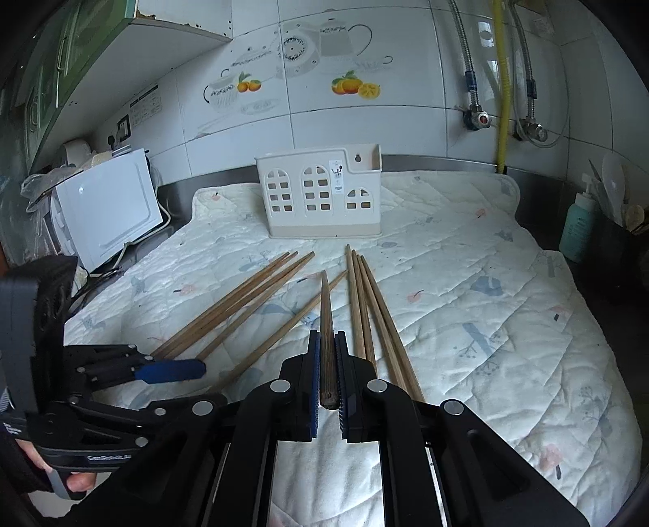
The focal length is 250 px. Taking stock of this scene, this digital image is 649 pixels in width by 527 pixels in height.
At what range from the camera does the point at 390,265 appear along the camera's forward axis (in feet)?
1.034

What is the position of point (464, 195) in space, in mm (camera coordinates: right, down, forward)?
(285, -164, 431)

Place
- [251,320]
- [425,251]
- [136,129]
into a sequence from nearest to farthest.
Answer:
1. [251,320]
2. [425,251]
3. [136,129]

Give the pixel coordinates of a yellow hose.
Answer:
(505,81)

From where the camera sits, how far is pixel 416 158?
0.443m

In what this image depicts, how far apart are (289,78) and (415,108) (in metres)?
0.278

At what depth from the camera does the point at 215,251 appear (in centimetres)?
40.7

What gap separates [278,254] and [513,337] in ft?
1.068

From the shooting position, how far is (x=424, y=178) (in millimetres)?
442

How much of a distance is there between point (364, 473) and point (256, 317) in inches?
7.31

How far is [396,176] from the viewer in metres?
0.458

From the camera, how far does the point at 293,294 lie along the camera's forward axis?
0.283 m

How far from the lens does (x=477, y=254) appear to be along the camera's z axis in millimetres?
313

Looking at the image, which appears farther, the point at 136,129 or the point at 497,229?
the point at 136,129

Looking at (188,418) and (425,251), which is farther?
(425,251)

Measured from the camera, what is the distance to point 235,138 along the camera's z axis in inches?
20.64

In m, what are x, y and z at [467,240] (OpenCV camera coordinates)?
(0.233, -0.058, 0.353)

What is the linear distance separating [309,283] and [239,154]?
0.445 m

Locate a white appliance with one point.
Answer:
(108, 211)
